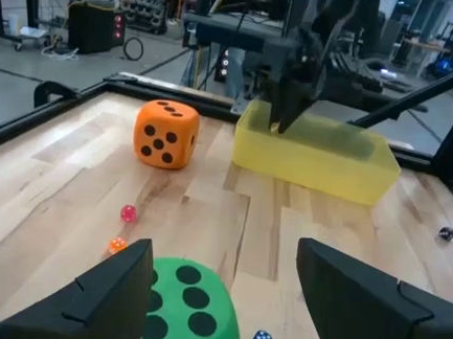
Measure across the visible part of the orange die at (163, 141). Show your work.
Actual span: about 10.2 cm
Edge pixels: (158, 167), (172, 101)
Apparent span = sqrt((172 - 158)^2 + (167 - 101)^2) = 67 px
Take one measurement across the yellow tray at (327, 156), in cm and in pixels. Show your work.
Actual span: about 24.4 cm
Edge pixels: (237, 128), (397, 177)
Apparent span = sqrt((397 - 237)^2 + (177 - 128)^2) = 167 px
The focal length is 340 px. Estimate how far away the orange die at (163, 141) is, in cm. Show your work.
Distance from the camera = focal length * actual span / apparent span = 340 * 10.2 / 67 = 51.8 cm
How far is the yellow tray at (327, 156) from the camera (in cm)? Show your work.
Distance from the camera = focal length * actual span / apparent span = 340 * 24.4 / 167 = 49.7 cm
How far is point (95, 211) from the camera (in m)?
0.40
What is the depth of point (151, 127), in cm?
48.2
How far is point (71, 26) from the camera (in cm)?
421.8
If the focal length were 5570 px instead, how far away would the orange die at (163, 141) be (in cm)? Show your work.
Distance from the camera = focal length * actual span / apparent span = 5570 * 10.2 / 67 = 848.0 cm
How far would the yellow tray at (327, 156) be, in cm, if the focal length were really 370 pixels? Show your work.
Distance from the camera = focal length * actual span / apparent span = 370 * 24.4 / 167 = 54.1 cm
